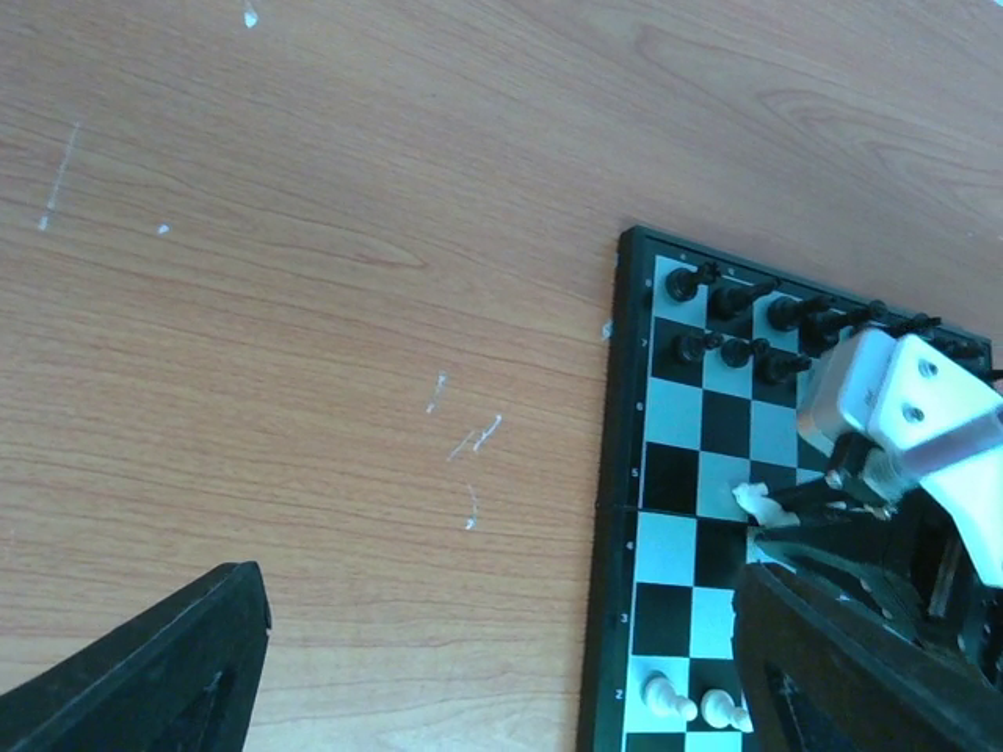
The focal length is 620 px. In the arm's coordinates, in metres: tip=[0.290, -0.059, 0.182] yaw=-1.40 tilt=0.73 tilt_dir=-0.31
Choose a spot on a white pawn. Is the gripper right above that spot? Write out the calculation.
White pawn: at (663, 701)
Where the gripper would land: (342, 539)
Offset right in the picture ≈ 0.136 m
Offset up in the picture ≈ -0.069 m
Picture right, in the arm's axes = (cos(yaw), sin(yaw)) = (cos(-1.40), sin(-1.40)) = (0.170, -0.985)
Picture up, in the arm's axes = (-sin(yaw), cos(yaw)) = (0.985, 0.170)
Move = offset right × picture right + offset up × picture up = 0.136 × (0.170, -0.985) + (-0.069) × (0.985, 0.170) = (-0.045, -0.146) m
Goal = tip + move = (0.290, -0.059) + (-0.045, -0.146) = (0.245, -0.205) m
Distance to move = √((-0.045)² + (-0.146)²) = 0.153 m
Lined up (within 0.02 m)? 0.153 ≥ 0.02, so no
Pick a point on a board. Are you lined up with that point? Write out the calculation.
Board: at (691, 431)
Where the gripper would land: (342, 539)
Offset right in the picture ≈ 0.165 m
Offset up in the picture ≈ 0.050 m
Picture right, in the arm's axes = (cos(yaw), sin(yaw)) = (cos(-1.40), sin(-1.40)) = (0.170, -0.985)
Picture up, in the arm's axes = (-sin(yaw), cos(yaw)) = (0.985, 0.170)
Move = offset right × picture right + offset up × picture up = 0.165 × (0.170, -0.985) + 0.050 × (0.985, 0.170) = (0.077, -0.154) m
Goal = tip + move = (0.290, -0.059) + (0.077, -0.154) = (0.367, -0.213) m
Distance to move = √(0.077² + (-0.154)²) = 0.172 m
Lined up (within 0.02 m)? 0.172 ≥ 0.02, so no
